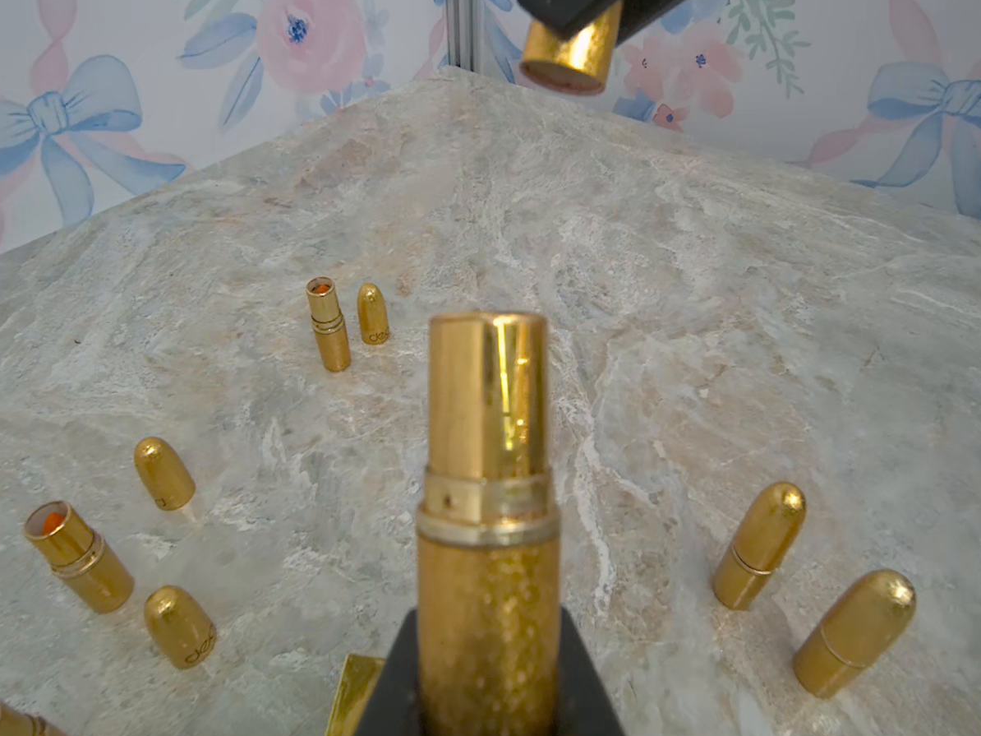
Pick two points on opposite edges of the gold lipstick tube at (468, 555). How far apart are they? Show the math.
True size ≈ 1.7 cm
Edge pixels: (418, 556), (560, 555)
Size in the image = √((560 − 418)² + (556 − 555)²) = 142 px
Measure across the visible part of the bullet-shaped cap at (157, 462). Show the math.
True size ≈ 4.0 cm
Edge pixels: (144, 439), (182, 505)
Size in the image = √((182 − 144)² + (505 − 439)²) = 76 px
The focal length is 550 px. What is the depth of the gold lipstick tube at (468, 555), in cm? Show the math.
Distance from the camera = focal length × true size / size in the image = 550 × 1.7 / 142 = 6.6 cm
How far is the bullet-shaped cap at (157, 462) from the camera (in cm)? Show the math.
Distance from the camera = focal length × true size / size in the image = 550 × 4.0 / 76 = 28.9 cm
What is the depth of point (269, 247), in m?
0.46
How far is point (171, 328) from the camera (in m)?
0.39
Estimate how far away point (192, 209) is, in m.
0.50
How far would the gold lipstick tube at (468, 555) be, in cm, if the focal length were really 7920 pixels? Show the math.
Distance from the camera = focal length × true size / size in the image = 7920 × 1.7 / 142 = 94.8 cm
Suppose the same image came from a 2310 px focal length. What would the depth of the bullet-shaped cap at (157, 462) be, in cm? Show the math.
Distance from the camera = focal length × true size / size in the image = 2310 × 4.0 / 76 = 121.6 cm
